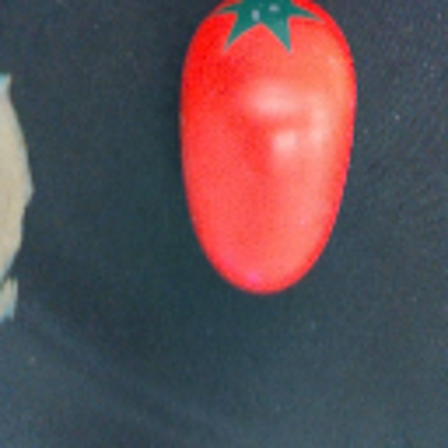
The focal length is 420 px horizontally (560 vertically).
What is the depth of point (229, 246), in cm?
13.0
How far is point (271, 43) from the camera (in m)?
0.115
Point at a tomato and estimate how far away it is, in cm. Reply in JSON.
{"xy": [267, 103], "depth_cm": 11.4}
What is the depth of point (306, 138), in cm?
11.6
